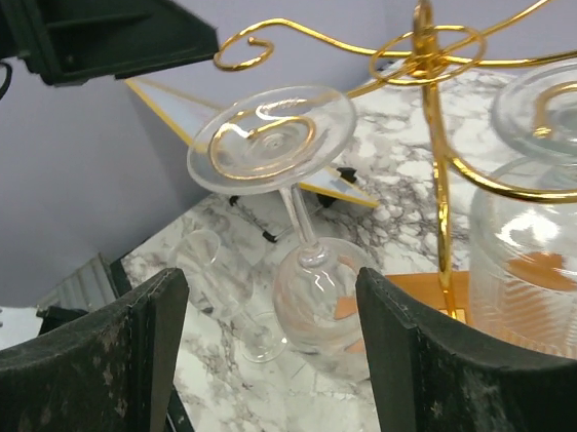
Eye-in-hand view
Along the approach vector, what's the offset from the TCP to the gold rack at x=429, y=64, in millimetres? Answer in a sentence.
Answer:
Measured along the approach axis, the fingertips are short of the gold rack at x=429, y=64 by 113 mm.
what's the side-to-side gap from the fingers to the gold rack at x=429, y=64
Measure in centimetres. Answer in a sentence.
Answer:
Measured left/right from the fingertips, the gold rack at x=429, y=64 sits 8.0 cm to the right.
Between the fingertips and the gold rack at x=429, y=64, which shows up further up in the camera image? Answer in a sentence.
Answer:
The gold rack at x=429, y=64 is further up in the camera image.
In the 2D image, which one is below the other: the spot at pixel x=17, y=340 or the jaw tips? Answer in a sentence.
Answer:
In the 2D image, the spot at pixel x=17, y=340 is below the jaw tips.
